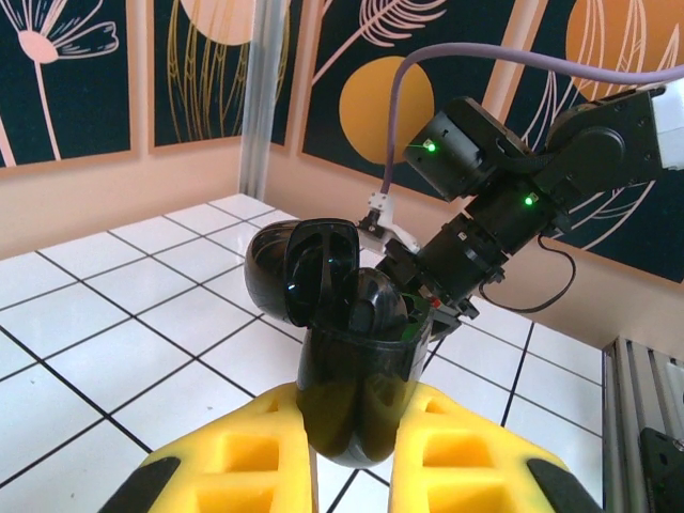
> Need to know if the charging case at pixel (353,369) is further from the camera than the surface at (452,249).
No.
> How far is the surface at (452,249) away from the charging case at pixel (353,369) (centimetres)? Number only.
28.7
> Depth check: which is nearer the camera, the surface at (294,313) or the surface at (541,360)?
surface at (294,313)
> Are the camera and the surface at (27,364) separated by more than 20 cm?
Yes.
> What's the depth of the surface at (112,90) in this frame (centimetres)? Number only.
57.8
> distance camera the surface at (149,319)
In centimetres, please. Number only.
48.2
